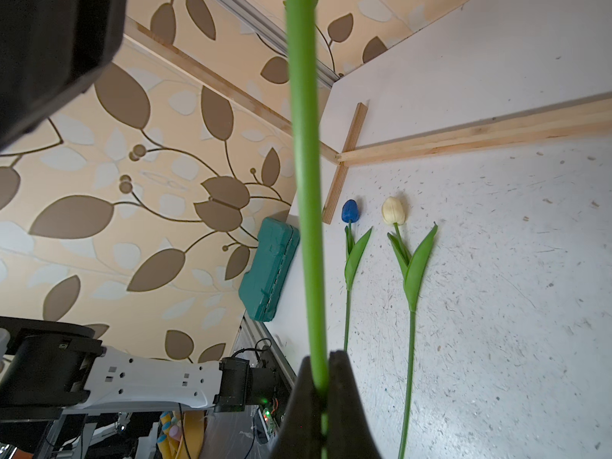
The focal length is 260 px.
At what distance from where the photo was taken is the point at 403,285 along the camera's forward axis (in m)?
0.352

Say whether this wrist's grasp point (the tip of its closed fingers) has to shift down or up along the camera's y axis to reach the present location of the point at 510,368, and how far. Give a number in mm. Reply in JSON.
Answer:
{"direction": "down", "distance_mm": 75}

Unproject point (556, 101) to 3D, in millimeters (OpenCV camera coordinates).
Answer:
(270, -129, 258)

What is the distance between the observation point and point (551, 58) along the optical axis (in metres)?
0.273

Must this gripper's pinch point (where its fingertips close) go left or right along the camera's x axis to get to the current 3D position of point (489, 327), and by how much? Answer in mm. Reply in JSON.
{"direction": "right", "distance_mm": 186}

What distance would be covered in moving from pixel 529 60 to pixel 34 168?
906mm

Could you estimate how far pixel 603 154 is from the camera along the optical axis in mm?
215

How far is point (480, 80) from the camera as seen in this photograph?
0.343 metres

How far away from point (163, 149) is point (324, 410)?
74.4cm

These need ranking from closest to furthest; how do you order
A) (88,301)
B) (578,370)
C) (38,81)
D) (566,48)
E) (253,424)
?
(38,81), (578,370), (566,48), (253,424), (88,301)

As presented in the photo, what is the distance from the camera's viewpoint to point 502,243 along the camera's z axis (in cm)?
26.9

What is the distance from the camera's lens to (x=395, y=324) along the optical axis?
35.8 centimetres

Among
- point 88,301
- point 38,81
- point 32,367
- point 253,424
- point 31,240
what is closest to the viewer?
point 38,81

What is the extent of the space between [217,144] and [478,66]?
2.027 ft

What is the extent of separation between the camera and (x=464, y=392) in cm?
26.3

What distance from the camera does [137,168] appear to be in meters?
0.660

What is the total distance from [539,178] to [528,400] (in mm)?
200

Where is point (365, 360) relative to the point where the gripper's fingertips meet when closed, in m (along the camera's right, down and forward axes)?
(0.085, 0.136, 0.290)

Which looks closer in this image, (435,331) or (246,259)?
(435,331)

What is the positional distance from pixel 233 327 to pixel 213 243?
0.892 feet

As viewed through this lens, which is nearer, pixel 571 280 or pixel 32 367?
pixel 571 280

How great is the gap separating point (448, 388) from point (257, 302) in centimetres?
47.8

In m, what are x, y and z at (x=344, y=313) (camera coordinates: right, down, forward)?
(0.071, 0.138, 0.456)

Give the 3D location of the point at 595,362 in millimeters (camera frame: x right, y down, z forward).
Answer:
(229, 98, 190)

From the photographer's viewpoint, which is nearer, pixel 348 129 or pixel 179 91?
pixel 348 129

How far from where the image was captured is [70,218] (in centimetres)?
62.7

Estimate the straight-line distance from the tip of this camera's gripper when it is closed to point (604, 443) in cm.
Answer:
24.8
